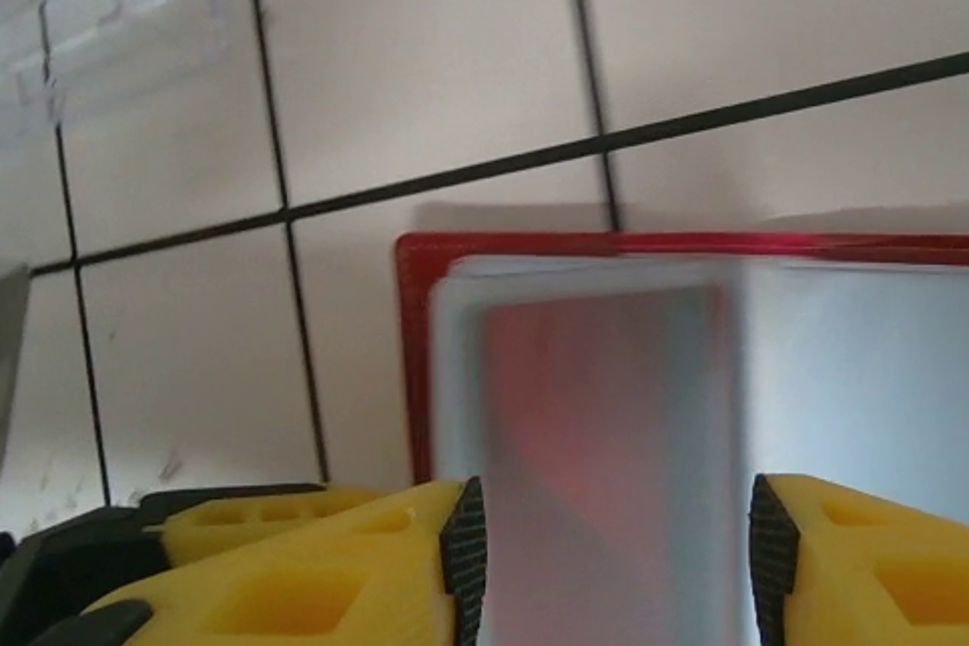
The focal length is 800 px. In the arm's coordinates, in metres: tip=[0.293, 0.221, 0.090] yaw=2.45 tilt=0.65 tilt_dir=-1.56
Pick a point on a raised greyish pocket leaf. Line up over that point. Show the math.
Raised greyish pocket leaf: pixel (600, 440)
Where the gripper would land: (781, 396)
Gap right in the image ≈ -0.041 m
Gap up in the image ≈ -0.012 m
Image right, in the arm's axes = (cos(yaw), sin(yaw)) = (cos(2.45), sin(2.45)) = (-0.770, 0.638)
Image up, in the arm's axes = (-sin(yaw), cos(yaw)) = (-0.638, -0.770)
Move = gap right × image right + gap up × image up = -0.041 × (-0.770, 0.638) + (-0.012) × (-0.638, -0.770) = (0.039, -0.017) m
Goal = tip + move = (0.293, 0.221) + (0.039, -0.017) = (0.332, 0.204) m
Distance to move = √(0.039² + (-0.017)²) = 0.043 m
Lined up before the move (within 0.02 m)? 0.043 ≥ 0.02, so no
